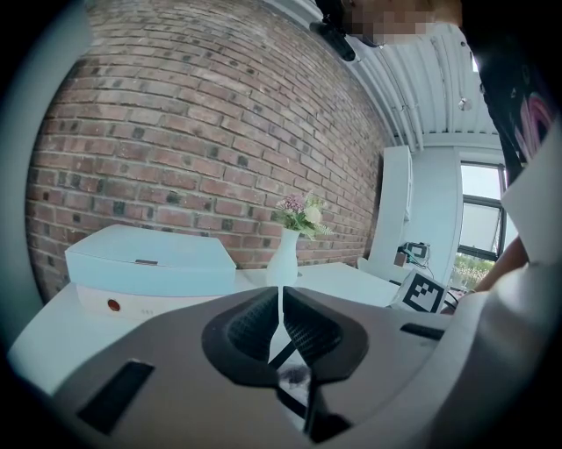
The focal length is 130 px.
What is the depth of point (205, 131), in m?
0.365
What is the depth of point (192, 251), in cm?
28.4
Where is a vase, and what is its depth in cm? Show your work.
Position in the image: (284, 267)
Opposite edges: (281, 286), (284, 228)
Size in the image = sqrt((284 - 281)^2 + (286 - 228)^2) = 58 px
True size: about 18.3 cm
Distance = focal length * true size / size in the image = 130 * 18.3 / 58 = 41.0 cm
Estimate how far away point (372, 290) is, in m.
0.511
